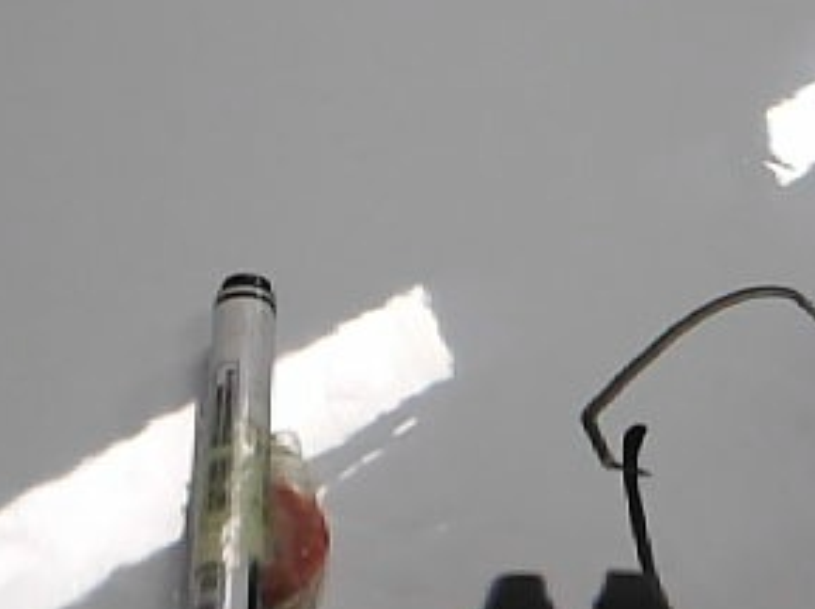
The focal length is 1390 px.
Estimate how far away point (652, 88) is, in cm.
46.9
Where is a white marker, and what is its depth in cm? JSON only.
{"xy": [227, 511], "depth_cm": 30.8}
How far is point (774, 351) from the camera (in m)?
0.417
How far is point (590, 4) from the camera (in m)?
0.486
